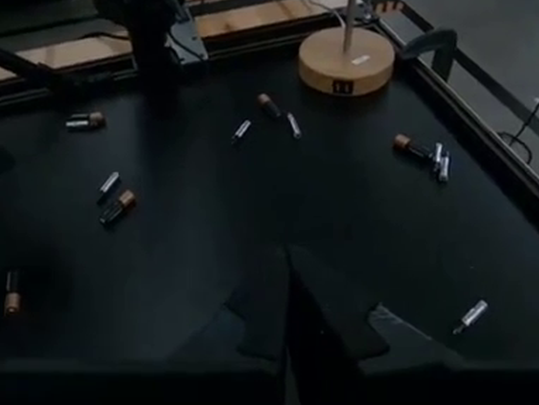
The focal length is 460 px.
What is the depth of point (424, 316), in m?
0.43
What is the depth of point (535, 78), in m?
2.02
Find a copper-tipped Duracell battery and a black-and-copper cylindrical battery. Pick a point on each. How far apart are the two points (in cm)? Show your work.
Copper-tipped Duracell battery: at (123, 203), depth ≈ 54.1 cm
Black-and-copper cylindrical battery: at (13, 297), depth ≈ 46.1 cm
Difference in the image plane ≈ 12.9 cm
Depth difference = 54.1 - 46.1 = 8.0 cm
Distance = √(difference in the image plane² + depth difference²) = √(12.9² + 8.0²) = 15.2 cm
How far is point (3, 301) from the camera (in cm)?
47.2
